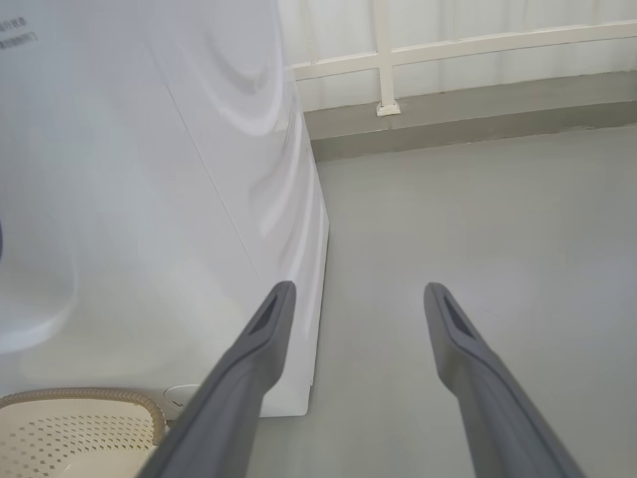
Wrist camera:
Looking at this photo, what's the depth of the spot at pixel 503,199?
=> 73.8 cm from the camera.
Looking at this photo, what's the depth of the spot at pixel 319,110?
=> 126.2 cm from the camera.
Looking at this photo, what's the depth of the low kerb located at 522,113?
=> 92.9 cm from the camera.
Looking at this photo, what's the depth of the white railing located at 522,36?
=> 93.1 cm from the camera.
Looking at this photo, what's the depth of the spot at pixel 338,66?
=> 107.0 cm from the camera.
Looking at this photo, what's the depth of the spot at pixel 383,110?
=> 111.9 cm from the camera.
